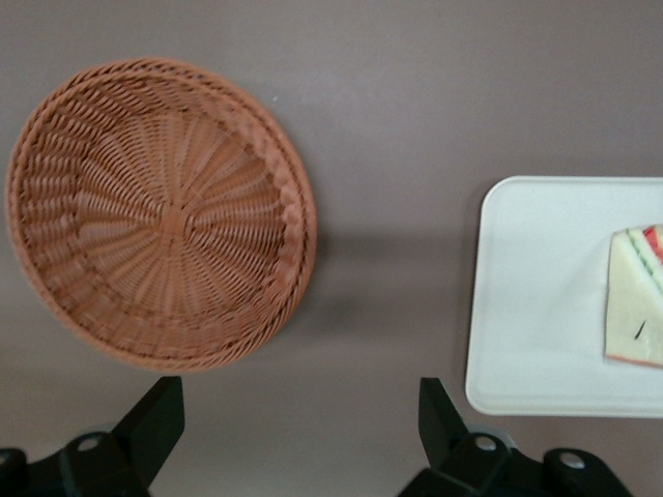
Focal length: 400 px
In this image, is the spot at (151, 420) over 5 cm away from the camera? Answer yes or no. yes
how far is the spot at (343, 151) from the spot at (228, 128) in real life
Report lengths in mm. 114 mm
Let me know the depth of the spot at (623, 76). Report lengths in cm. 38.0 cm
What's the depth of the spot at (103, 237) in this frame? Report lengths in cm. 41.9 cm
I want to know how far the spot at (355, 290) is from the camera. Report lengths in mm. 437 mm
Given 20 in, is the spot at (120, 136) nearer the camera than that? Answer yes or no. yes
